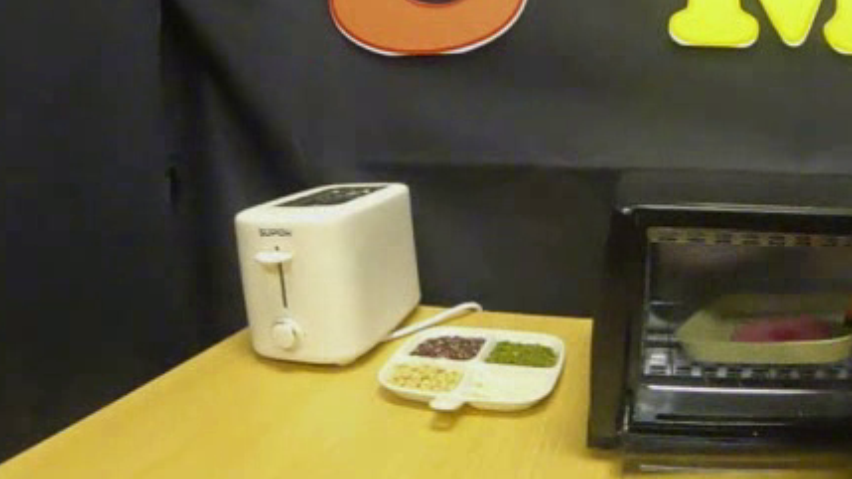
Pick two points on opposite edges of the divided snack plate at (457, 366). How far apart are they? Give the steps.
Actual span ≈ 15.8 cm
Opposite edges: (382, 369), (561, 369)
Span in the image = 561 - 382 = 179 px
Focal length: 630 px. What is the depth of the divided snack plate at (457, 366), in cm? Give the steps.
Distance from the camera = focal length · actual span / span in the image = 630 · 15.8 / 179 = 55.6 cm
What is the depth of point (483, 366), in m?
0.546
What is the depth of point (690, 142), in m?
0.729
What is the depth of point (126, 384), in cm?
75.6
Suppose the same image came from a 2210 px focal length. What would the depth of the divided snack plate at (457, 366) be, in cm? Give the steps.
Distance from the camera = focal length · actual span / span in the image = 2210 · 15.8 / 179 = 195.1 cm
